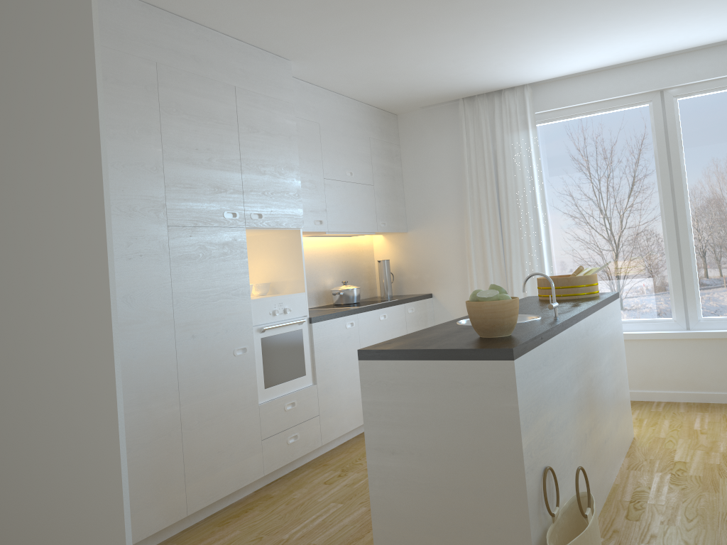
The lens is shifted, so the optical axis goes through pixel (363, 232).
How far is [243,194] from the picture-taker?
3.74 m

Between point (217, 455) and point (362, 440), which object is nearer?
point (217, 455)

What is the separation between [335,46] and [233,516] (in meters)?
2.87

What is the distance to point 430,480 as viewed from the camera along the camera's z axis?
2224mm

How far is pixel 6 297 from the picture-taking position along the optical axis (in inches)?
77.9

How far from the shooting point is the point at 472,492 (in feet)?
7.05

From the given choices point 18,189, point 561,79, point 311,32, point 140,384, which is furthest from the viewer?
point 561,79

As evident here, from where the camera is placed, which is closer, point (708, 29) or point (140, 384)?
point (140, 384)

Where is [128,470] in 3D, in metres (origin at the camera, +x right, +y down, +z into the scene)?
(-1.07, 1.08, 2.85)

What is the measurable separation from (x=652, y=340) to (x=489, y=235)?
156cm

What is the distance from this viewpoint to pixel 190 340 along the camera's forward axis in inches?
128

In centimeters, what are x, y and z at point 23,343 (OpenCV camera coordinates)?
(-105, 34, 193)

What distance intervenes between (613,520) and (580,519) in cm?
62

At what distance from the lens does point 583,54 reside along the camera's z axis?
471 centimetres

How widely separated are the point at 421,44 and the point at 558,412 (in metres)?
2.63

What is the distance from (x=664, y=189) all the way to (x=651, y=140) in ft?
1.36

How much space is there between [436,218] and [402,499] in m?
3.85

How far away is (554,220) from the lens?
5472mm

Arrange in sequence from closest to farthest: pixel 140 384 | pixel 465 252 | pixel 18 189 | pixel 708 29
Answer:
pixel 18 189 → pixel 140 384 → pixel 708 29 → pixel 465 252

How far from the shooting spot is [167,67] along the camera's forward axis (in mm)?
3308

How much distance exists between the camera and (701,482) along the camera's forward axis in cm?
325

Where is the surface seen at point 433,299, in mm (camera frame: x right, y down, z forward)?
(660, 633, 5934)
